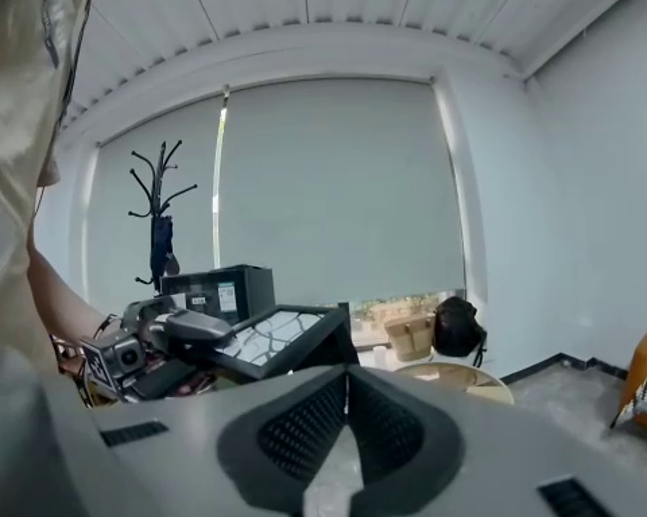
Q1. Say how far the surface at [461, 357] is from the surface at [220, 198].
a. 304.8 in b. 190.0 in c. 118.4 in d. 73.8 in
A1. d.

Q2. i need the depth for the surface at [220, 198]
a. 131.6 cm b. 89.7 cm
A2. a.

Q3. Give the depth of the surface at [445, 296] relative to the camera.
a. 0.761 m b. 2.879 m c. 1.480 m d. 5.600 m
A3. c.

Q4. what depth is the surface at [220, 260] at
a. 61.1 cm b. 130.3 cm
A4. b.

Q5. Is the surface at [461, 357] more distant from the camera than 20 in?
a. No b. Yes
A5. b.

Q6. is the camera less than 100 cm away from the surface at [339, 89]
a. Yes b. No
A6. b.

